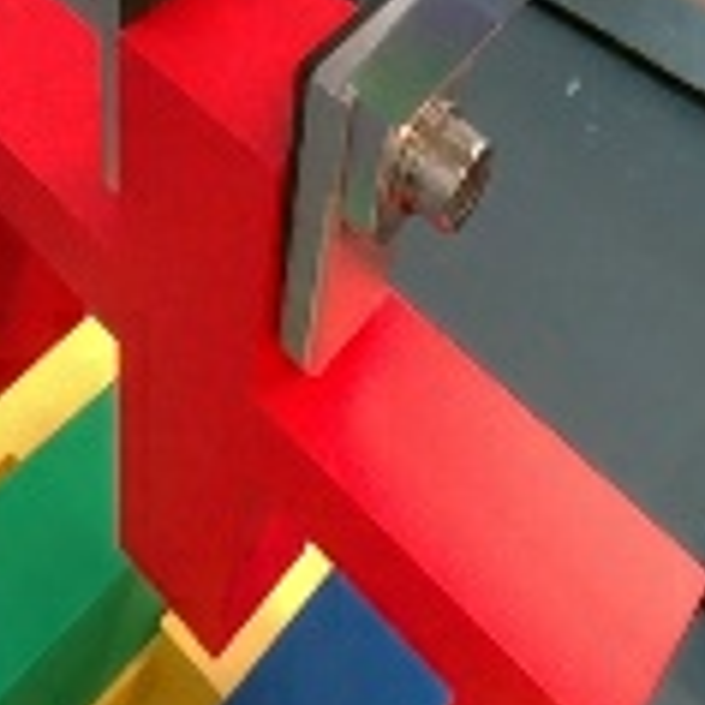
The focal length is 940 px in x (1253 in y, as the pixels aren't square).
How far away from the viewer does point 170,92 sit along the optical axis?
0.128m

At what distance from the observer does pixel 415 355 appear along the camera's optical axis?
15.4 centimetres

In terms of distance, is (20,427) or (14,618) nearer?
(14,618)

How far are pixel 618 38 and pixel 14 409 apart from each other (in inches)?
15.46

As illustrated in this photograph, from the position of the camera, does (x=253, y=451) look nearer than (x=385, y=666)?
Yes

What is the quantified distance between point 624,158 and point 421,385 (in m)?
0.381

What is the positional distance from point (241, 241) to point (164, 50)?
0.90 inches

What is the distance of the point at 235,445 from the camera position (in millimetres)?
153

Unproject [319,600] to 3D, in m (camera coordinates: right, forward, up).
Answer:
(-0.008, 0.225, -0.045)

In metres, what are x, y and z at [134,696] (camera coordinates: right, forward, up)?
(-0.060, 0.252, -0.072)

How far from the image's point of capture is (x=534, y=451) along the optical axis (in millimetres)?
148

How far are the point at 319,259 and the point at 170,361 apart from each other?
43mm

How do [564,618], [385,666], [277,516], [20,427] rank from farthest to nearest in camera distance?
[20,427]
[385,666]
[277,516]
[564,618]

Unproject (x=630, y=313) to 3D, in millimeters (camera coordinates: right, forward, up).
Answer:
(118, 436, 12)

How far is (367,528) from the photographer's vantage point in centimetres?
13.8

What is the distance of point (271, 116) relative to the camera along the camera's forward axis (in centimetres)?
12.6

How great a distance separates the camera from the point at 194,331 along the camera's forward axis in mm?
147

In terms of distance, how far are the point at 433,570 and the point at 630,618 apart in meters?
0.027

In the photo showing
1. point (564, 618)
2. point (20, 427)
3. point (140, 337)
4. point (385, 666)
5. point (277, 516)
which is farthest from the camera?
point (20, 427)

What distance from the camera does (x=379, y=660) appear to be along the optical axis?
21.9 cm

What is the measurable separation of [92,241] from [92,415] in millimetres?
94

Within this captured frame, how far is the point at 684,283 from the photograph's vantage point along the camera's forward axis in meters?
0.454

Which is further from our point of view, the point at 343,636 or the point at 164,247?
the point at 343,636
